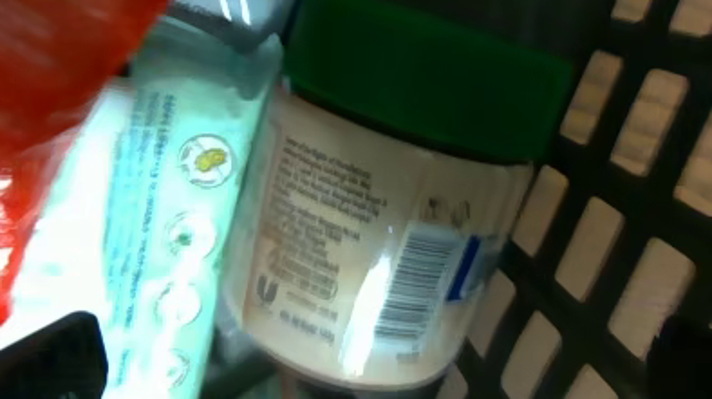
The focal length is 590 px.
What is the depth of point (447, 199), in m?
0.119
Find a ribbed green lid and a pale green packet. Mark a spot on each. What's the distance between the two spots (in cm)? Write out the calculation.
Ribbed green lid: at (391, 65), depth ≈ 11.4 cm
Pale green packet: at (201, 83), depth ≈ 13.9 cm
Offset across the image ≈ 4.4 cm
Depth offset = 13.9 − 11.4 = 2.5 cm
Total distance = √(offset across the image² + depth offset²) = √(4.4² + 2.5²) = 5.1 cm
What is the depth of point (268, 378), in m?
0.196
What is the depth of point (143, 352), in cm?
14.8
